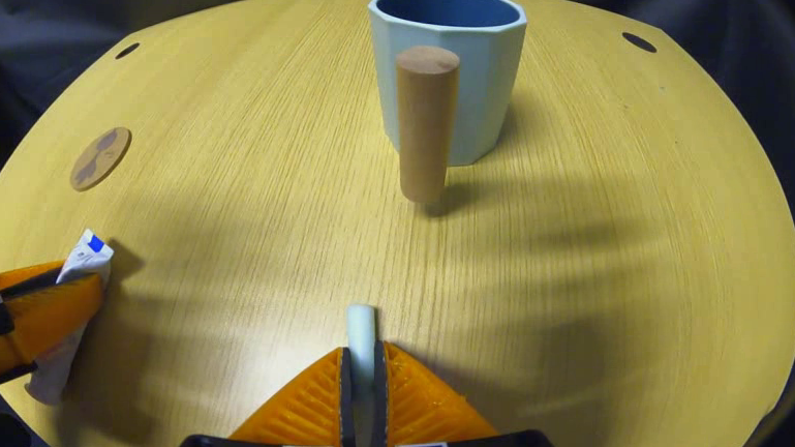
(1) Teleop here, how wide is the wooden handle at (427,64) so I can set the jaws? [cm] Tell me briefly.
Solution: Measured across, the wooden handle at (427,64) comes to 2.1 centimeters.
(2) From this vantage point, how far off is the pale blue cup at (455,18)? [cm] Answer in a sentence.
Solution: The z-distance from the camera to the pale blue cup at (455,18) is 15.9 centimeters.
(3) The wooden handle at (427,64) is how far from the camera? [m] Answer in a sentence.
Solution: In camera coordinates, the wooden handle at (427,64) has a depth of 0.099 meters.
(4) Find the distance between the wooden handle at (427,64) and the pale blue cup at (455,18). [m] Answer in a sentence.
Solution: The segment joining the wooden handle at (427,64) and the pale blue cup at (455,18) has a length of 0.104 meters.
